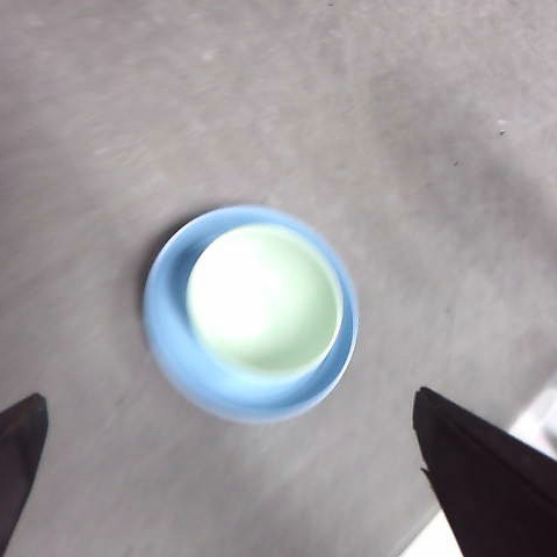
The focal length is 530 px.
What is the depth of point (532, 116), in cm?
67.9
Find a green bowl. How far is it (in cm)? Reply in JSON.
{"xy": [263, 296], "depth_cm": 50.6}
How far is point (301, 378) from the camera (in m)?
0.486
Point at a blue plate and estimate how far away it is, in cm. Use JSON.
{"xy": [238, 397], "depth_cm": 46.5}
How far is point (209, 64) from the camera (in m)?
0.576
